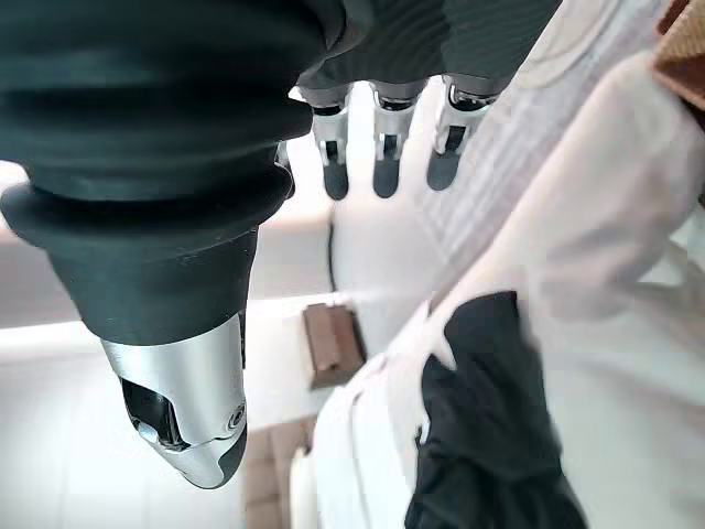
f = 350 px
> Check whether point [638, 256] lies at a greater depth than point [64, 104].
Yes
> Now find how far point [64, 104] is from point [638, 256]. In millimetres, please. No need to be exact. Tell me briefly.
Somewhere around 488 mm.
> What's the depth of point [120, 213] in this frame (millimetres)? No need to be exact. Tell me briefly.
The depth is 44 mm.
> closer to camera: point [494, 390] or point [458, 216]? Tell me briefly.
Pretty sure it's point [494, 390].
